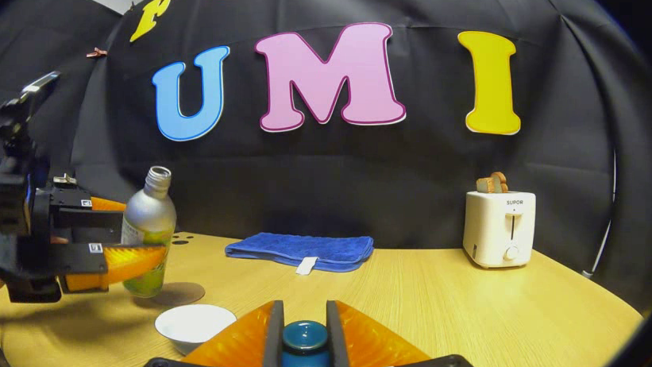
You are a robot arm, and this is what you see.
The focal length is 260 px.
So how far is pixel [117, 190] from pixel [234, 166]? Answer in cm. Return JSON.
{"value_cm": 66.8}
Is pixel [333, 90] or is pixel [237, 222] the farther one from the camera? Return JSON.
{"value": "pixel [237, 222]"}
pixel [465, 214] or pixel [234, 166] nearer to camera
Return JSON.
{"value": "pixel [465, 214]"}
